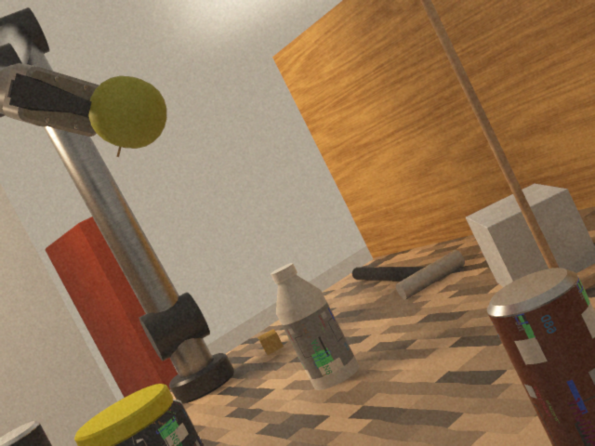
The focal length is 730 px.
Operator: The hammer seen at (x=416, y=274): how much farther than the bottle seen at (x=312, y=330) (inches)? Digits only.
Robot: 9.2
Operator: The box seen at (x=517, y=241): how much farther than point (x=537, y=405) (inches)? Digits only.
Robot: 15.8
Operator: The block seen at (x=271, y=342): how much farther than point (x=526, y=348) (inches)? Digits only.
Robot: 30.6
Operator: Point (x=321, y=90): how much farther than point (x=509, y=346) (inches)? Digits only.
Robot: 41.0
Operator: Point (x=294, y=284): how much farther than point (x=569, y=415) (inches)? Digits only.
Robot: 18.6
Operator: what is distance of point (x=537, y=282) to the camera
Use inches. Digits only.
Robot: 16.1
Operator: Estimate, in the real 3D scene, the distance from point (x=509, y=346) to the block seen at (x=271, y=342). Use inches. Digits only.
Robot: 31.2
